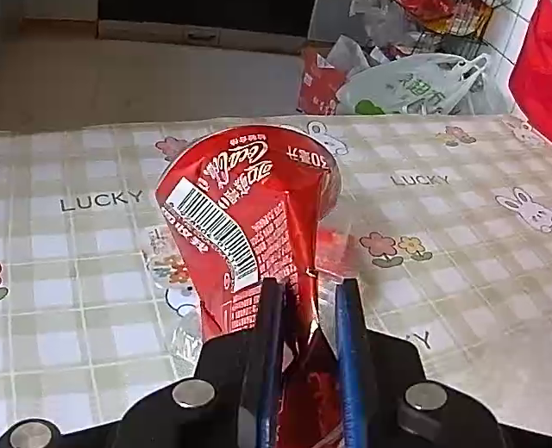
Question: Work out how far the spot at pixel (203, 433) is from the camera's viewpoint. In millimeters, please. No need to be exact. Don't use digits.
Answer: Eighty-one millimetres.

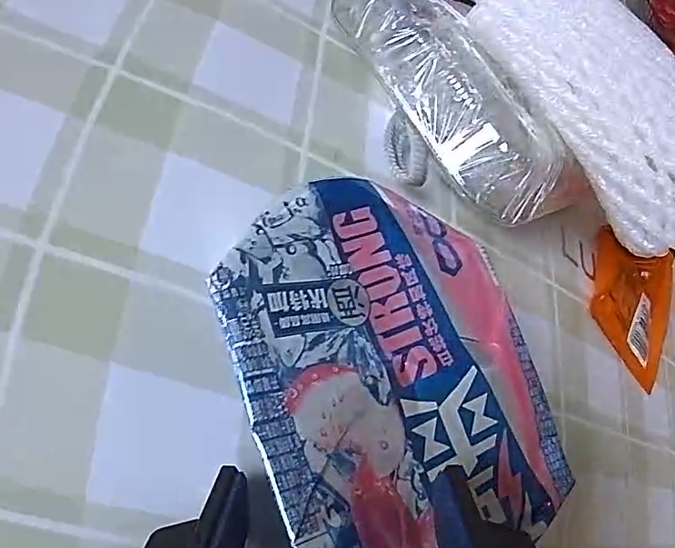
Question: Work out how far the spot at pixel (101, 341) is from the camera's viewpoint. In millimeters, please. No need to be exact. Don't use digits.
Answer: One hundred nineteen millimetres.

